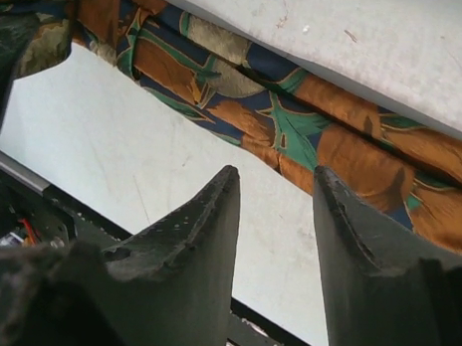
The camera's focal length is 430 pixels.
Q1. Checking: how far is the fabric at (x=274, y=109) from my camera right now?
A1. ~22.3 centimeters

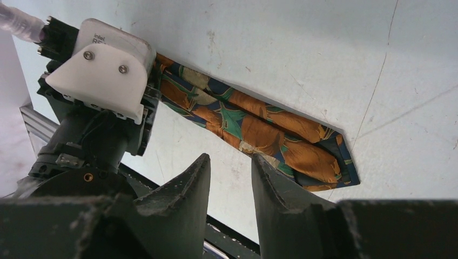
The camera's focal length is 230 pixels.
Q2. Checking: how far is the fabric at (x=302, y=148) from my camera right now?
A2. ~23.6 centimeters

